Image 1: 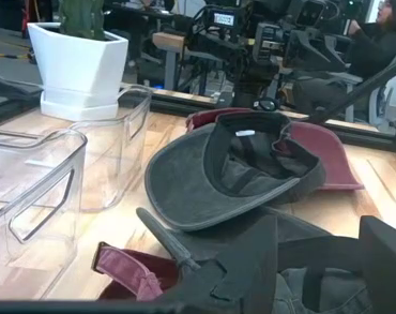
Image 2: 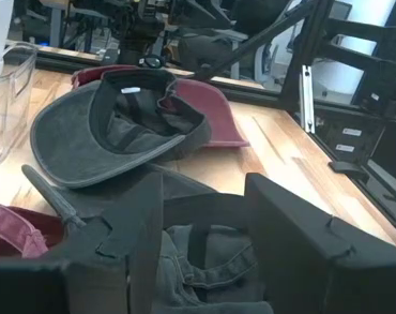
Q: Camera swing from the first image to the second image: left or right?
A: right
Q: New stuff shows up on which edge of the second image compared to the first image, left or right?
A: right
